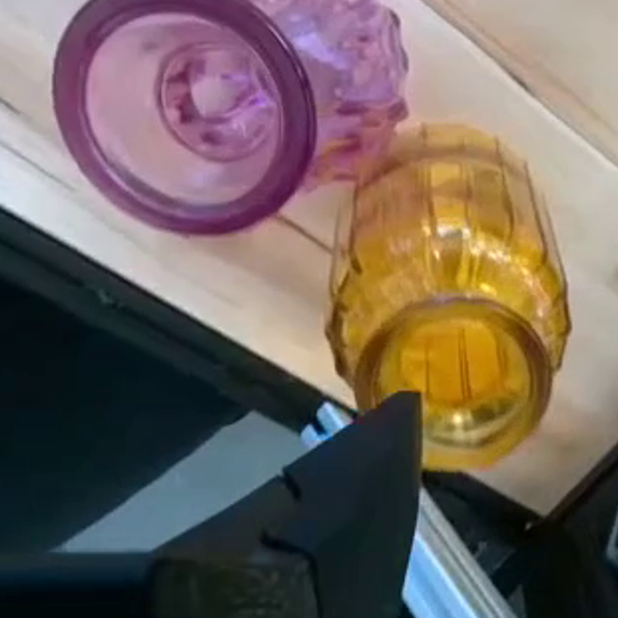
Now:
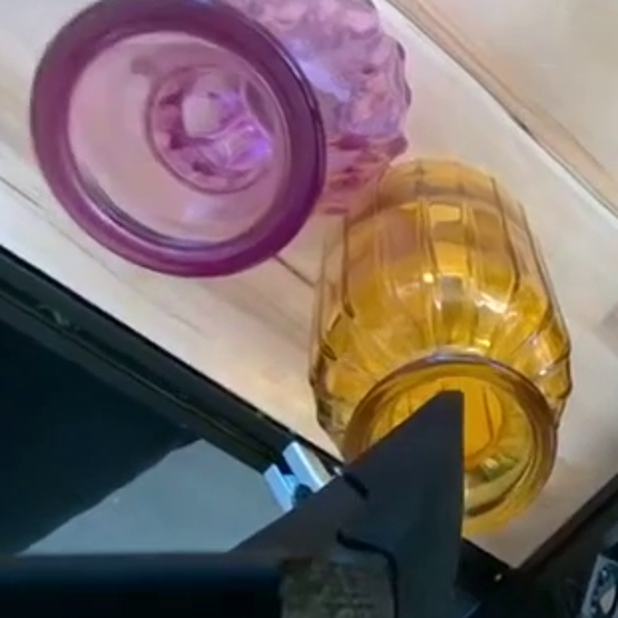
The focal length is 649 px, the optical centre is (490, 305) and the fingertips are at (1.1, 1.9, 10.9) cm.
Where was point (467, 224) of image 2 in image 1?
[465, 180]
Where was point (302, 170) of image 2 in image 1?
[295, 134]
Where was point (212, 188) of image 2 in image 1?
[220, 156]
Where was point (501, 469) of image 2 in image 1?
[504, 408]
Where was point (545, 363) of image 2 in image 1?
[542, 304]
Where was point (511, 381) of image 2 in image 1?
[508, 321]
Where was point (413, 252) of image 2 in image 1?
[414, 208]
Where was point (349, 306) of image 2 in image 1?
[357, 262]
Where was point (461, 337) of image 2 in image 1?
[460, 283]
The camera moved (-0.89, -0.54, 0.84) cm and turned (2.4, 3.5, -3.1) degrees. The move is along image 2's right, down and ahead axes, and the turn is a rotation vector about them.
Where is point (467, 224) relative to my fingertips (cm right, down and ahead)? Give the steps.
Match in image 1: (465, 180)
Lens distortion: small
Without the rotation = (465, 180) rotated by (-2.4, -3.5, 3.1) degrees = (432, 205)
Disparity in x = 432 − 467 = -35 px
Pixels from centre = 432 − 490 = -58 px
Depth = (focal length × move right − pixels from centre × move ahead) ÷ disparity = (649 × (-0.89) − (-58) × 0.84) ÷ (-35) = (-577.61 − (-48.72)) ÷ (-35) = -528.89 ÷ (-35) = 15.1 cm
Right of the camera = (x − centre x) × depth ÷ focal length = (467 − 490) × 15.1 ÷ 649 = -0.5 cm
Down from the camera = (y − centre y) × depth ÷ focal length = (224 − 305) × 15.1 ÷ 649 = -1.9 cm
From the fingertips = (right, down, depth) − fingertips = (-0.5, -1.9, 15.1) − (1.1, 1.9, 10.9) = (-1.6, -3.8, 4.2) cm
Between the fingers? no
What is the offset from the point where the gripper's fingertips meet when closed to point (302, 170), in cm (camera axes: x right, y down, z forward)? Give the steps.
Match in image 1: (295, 134)
Lens distortion: small
Without the rotation = (295, 134) rotated by (-2.4, -3.5, 3.1) degrees = (262, 148)
Disparity in x = 262 − 302 = -40 px
Pixels from centre = 262 − 490 = -228 px
Depth = (focal length × move right − pixels from centre × move ahead) ÷ disparity = (649 × (-0.89) − (-228) × 0.84) ÷ (-40) = (-577.61 − (-191.52)) ÷ (-40) = -386.09 ÷ (-40) = 9.7 cm
Right of the camera = (x − centre x) × depth ÷ focal length = (302 − 490) × 9.7 ÷ 649 = -2.8 cm
Down from the camera = (y − centre y) × depth ÷ focal length = (170 − 305) × 9.7 ÷ 649 = -2.0 cm
From the fingertips = (right, down, depth) − fingertips = (-2.8, -2.0, 9.7) − (1.1, 1.9, 10.9) = (-3.9, -3.9, -1.2) cm
Between the fingers? no
